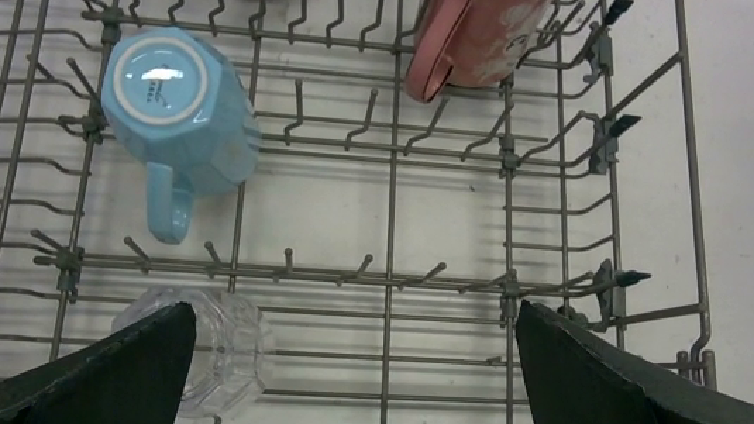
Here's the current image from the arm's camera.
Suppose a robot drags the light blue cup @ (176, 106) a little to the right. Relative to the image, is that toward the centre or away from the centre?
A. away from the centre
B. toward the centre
B
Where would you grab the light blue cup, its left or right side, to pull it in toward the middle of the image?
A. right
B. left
A
